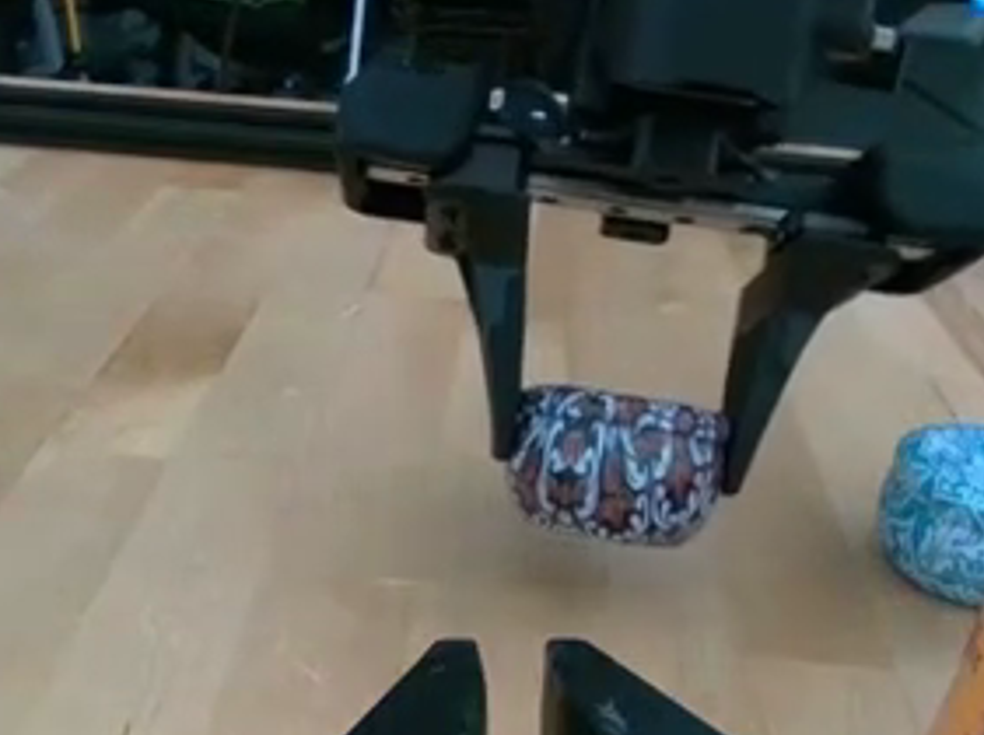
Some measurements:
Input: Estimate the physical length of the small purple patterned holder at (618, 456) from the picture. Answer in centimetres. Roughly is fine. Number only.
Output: 6
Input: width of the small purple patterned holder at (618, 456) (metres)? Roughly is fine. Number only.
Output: 0.04
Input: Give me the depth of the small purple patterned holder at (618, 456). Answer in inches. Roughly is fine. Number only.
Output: 13
